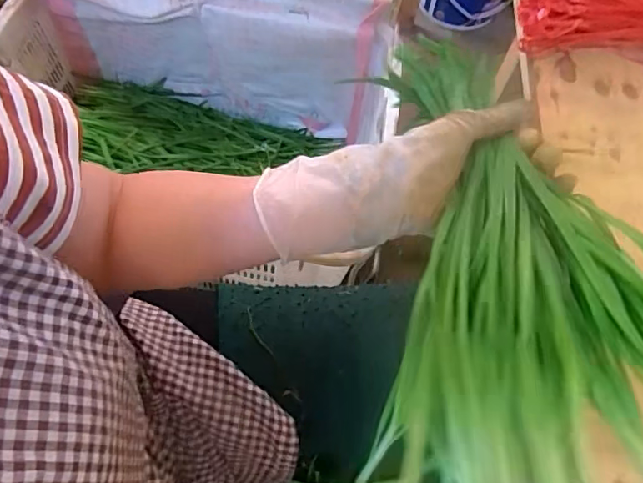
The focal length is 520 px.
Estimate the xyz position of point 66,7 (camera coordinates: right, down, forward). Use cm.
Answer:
(-46.3, -42.3, 87.5)

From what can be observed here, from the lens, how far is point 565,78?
0.509 m

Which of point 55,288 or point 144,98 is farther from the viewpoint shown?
point 144,98

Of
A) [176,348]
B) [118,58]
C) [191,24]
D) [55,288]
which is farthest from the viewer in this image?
[118,58]

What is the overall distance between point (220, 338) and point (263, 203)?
192 millimetres

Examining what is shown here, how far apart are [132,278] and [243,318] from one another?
0.152 m

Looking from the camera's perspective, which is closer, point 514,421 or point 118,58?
point 514,421

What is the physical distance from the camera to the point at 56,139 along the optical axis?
0.979 ft

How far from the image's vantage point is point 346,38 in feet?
2.929

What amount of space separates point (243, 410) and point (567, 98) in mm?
410

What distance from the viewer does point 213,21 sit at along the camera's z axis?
875 mm

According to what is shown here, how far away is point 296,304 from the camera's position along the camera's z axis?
508mm

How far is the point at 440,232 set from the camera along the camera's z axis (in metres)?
0.311

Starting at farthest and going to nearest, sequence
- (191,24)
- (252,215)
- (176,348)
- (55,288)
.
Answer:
1. (191,24)
2. (176,348)
3. (252,215)
4. (55,288)

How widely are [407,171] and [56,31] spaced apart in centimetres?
91.7

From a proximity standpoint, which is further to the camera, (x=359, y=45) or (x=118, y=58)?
(x=118, y=58)

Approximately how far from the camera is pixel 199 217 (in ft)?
1.159

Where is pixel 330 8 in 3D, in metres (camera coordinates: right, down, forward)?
(0.014, -0.400, 0.867)

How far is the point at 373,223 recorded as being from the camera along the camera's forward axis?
1.057ft

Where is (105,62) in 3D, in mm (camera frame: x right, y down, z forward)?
(-459, -380, 1039)

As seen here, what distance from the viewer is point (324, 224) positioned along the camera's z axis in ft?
1.076

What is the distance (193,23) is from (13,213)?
73.4 centimetres

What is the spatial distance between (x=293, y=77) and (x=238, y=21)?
0.496 feet
